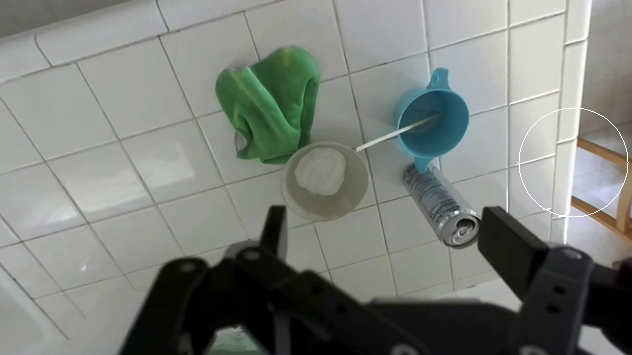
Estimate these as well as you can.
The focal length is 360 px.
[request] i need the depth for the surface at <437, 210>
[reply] 462 mm
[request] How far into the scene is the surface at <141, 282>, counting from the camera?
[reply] 633 mm
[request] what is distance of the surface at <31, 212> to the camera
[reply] 549 mm
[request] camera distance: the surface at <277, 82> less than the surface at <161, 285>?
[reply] no
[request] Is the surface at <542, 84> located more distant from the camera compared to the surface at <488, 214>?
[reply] yes
